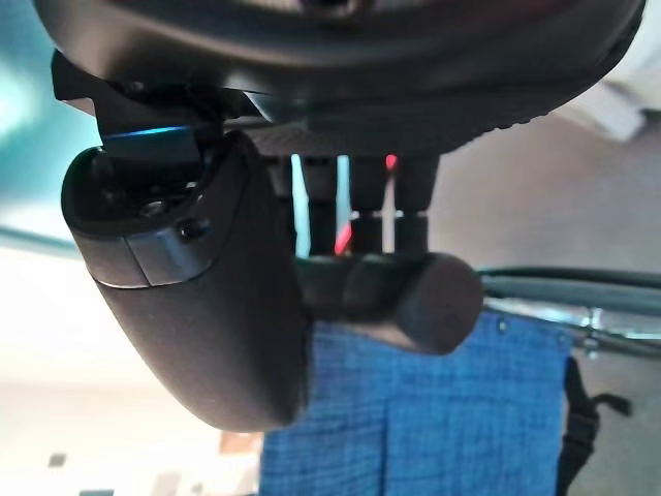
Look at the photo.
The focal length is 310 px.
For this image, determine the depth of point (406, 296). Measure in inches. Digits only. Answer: 3.2
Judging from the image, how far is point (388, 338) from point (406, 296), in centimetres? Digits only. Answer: 1.3
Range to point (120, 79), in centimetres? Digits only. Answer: 4.5
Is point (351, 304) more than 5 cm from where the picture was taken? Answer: Yes
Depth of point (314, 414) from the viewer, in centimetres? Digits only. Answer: 17.0
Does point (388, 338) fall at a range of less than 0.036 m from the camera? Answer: No
